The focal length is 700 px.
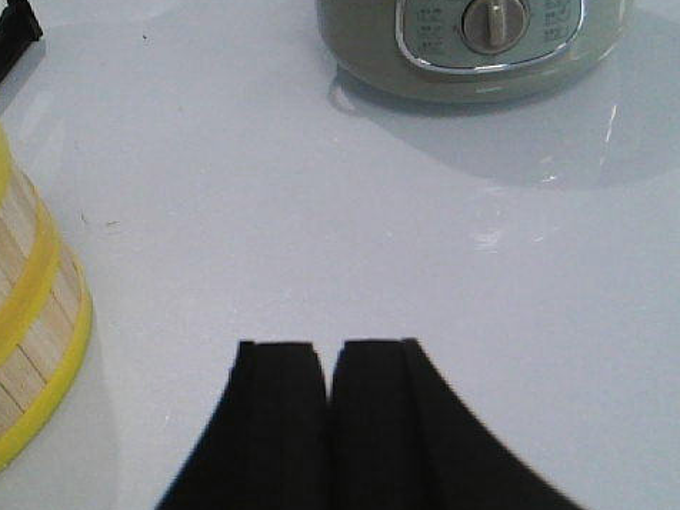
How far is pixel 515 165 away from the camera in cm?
47.8

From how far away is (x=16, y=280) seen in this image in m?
0.34

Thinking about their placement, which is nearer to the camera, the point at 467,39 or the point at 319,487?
the point at 319,487

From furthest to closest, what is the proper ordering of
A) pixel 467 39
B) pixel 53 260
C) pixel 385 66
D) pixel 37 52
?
pixel 37 52 > pixel 385 66 > pixel 467 39 > pixel 53 260

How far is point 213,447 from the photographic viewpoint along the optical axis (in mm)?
89

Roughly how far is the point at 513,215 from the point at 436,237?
0.169 feet

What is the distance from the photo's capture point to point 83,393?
388mm

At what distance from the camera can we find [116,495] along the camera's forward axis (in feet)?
1.14

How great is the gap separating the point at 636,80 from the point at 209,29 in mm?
382

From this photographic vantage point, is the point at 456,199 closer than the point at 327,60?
Yes

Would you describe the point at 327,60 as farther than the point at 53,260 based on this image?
Yes

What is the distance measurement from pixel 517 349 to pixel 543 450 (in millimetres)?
56

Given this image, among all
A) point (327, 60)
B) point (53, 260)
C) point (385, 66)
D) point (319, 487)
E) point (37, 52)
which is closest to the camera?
point (319, 487)

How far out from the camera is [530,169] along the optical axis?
1.552 feet

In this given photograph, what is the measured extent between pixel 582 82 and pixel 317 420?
19.76 inches

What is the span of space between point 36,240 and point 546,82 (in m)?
0.35

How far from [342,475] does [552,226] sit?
1.222 ft

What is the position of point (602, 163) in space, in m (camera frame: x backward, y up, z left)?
(-0.470, 0.061, -0.173)

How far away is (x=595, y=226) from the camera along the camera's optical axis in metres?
0.43

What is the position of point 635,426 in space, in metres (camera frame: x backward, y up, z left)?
(-0.341, -0.079, -0.137)

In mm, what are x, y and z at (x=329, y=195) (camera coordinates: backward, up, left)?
(-479, 41, 7)

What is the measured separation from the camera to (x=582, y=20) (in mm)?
460

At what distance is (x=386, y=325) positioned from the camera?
39.6cm
